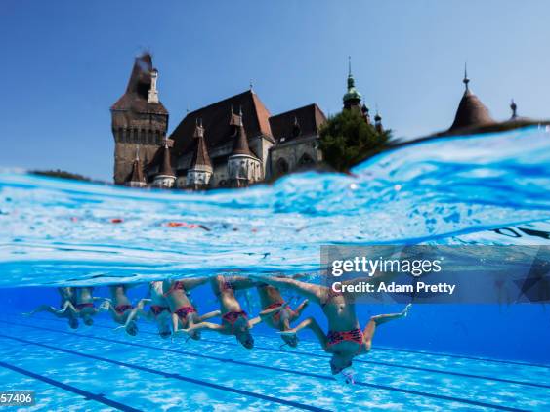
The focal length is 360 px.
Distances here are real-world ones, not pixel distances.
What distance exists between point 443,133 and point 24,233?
27.8 feet

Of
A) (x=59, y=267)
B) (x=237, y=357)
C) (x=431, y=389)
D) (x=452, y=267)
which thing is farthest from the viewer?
(x=452, y=267)

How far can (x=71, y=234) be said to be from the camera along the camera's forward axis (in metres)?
8.21

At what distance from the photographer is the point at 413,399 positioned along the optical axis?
8886 millimetres

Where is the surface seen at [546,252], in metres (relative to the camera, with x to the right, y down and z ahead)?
(10.16, 1.74, 13.81)

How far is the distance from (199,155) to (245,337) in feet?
108

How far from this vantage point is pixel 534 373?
1289 cm

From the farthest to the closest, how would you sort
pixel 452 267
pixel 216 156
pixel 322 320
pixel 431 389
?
pixel 322 320
pixel 216 156
pixel 452 267
pixel 431 389

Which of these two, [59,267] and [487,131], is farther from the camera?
[59,267]

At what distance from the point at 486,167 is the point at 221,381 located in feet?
28.8

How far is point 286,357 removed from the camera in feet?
47.5

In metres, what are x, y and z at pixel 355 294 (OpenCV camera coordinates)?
(2.24, 2.48, 10.22)

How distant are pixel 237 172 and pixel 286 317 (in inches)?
1104

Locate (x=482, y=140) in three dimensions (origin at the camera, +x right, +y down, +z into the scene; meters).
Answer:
(2.67, -0.85, 4.74)

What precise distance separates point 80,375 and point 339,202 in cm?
921

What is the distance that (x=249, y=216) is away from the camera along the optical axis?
7.60 m

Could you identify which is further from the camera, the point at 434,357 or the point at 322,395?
the point at 434,357

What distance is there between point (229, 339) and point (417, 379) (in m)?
11.6

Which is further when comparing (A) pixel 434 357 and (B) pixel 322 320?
(B) pixel 322 320

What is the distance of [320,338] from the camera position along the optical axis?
8606 millimetres

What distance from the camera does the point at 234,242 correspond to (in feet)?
31.2

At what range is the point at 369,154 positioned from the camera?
514 cm

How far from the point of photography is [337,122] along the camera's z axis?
2936 centimetres
